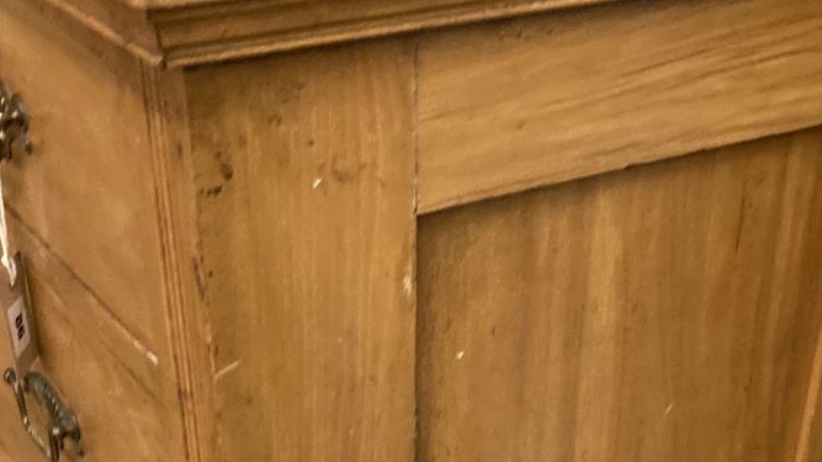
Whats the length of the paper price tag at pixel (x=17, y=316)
I make the paper price tag at pixel (x=17, y=316) about 0.08 metres.
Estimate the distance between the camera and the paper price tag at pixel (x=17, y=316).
Estimated at 1.21 metres.
